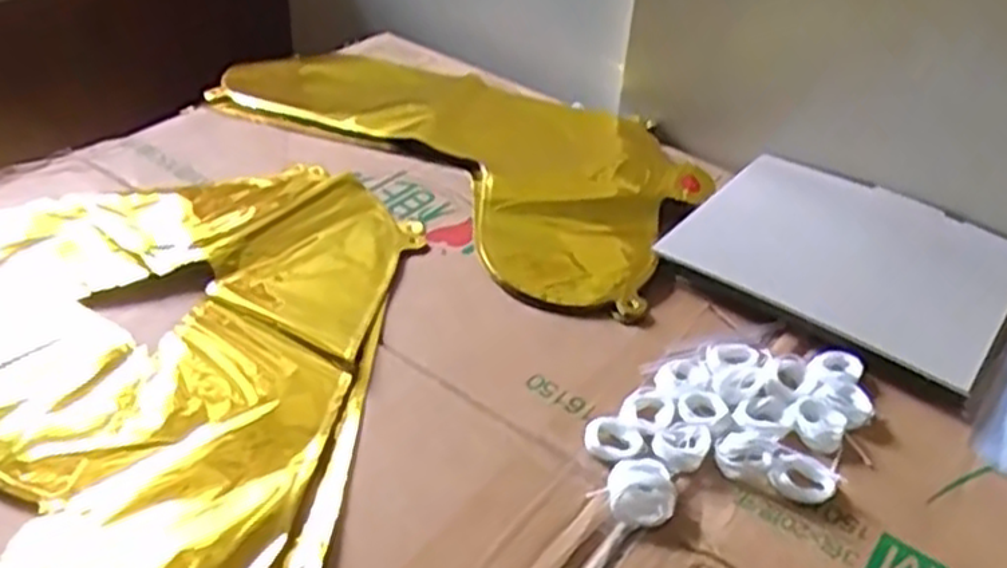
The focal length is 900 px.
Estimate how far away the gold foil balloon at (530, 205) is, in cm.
67.8
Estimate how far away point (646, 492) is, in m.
0.412
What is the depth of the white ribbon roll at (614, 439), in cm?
44.8
